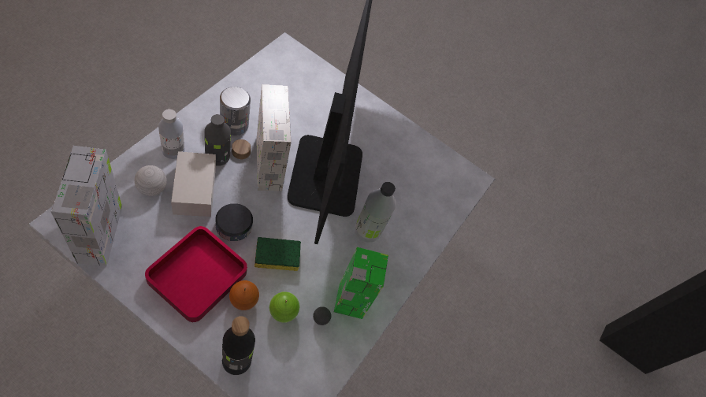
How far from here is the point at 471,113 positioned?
9.440 ft

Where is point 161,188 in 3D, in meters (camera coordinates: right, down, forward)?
(-0.438, -0.022, 1.294)

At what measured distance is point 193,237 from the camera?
1283 millimetres

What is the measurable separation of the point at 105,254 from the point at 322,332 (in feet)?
1.61

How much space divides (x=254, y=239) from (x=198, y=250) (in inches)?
5.04

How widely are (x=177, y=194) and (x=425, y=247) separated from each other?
604mm

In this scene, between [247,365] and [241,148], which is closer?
[247,365]

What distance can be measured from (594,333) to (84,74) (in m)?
2.48

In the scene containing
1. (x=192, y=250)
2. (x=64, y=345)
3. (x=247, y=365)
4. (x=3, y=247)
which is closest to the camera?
(x=247, y=365)

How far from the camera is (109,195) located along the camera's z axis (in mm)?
1170

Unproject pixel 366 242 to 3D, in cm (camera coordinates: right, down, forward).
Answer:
(3.2, 10.6, 137.7)

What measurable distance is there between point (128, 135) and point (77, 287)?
0.69 m

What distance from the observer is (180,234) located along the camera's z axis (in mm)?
1291

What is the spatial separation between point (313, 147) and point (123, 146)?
1245 millimetres

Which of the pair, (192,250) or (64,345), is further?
(64,345)

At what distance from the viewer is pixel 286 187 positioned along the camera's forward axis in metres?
1.41

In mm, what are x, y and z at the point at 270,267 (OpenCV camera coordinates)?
(-186, 156, 1284)

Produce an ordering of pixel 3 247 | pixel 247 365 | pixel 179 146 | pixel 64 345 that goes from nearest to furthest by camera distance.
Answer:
pixel 247 365, pixel 179 146, pixel 64 345, pixel 3 247

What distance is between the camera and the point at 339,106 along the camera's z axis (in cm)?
121.2

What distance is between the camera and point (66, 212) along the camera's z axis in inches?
40.34

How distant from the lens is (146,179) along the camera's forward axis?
1.27 m

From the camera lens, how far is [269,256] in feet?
4.19

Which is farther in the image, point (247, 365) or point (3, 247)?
point (3, 247)
